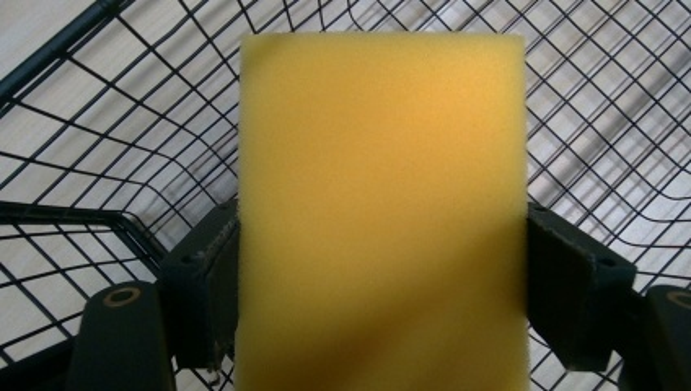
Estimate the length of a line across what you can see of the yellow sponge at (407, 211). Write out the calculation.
Actual span ≈ 6.4 cm
Edges: (240, 211), (525, 211)
Span in the image = 525 - 240 = 285 px
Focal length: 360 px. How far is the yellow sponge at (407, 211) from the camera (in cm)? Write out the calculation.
Distance = focal length * actual span / span in the image = 360 * 6.4 / 285 = 8.1 cm
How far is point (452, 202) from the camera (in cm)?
7.7
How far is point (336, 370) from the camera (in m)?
0.08
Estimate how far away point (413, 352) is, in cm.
7.7
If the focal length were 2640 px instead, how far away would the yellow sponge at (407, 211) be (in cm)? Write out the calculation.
Distance = focal length * actual span / span in the image = 2640 * 6.4 / 285 = 59.3 cm
